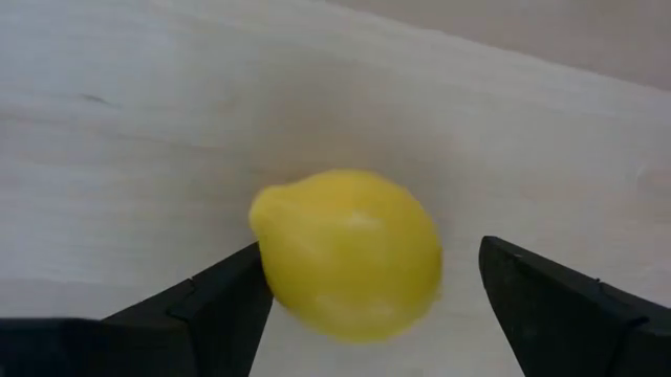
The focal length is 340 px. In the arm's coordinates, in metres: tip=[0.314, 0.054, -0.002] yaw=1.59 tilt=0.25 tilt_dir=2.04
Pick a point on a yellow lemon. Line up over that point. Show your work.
Yellow lemon: at (348, 254)
Spot straight below the gripper: (370, 250)
Offset right in the picture ≈ -0.012 m
Offset up in the picture ≈ 0.009 m
Picture right, in the arm's axes = (cos(yaw), sin(yaw)) = (cos(1.59), sin(1.59)) = (-0.019, 1.000)
Picture up, in the arm's axes = (-sin(yaw), cos(yaw)) = (-1.000, -0.019)
Move = offset right · picture right + offset up · picture up = -0.012 · (-0.019, 1.000) + 0.009 · (-1.000, -0.019) = (-0.009, -0.012) m
New position = tip + move = (0.314, 0.054) + (-0.009, -0.012) = (0.305, 0.042) m
Distance to move = √((-0.009)² + (-0.012)²) = 0.015 m
Lined up to begin with (within 0.02 m)? 0.015 < 0.02, so yes
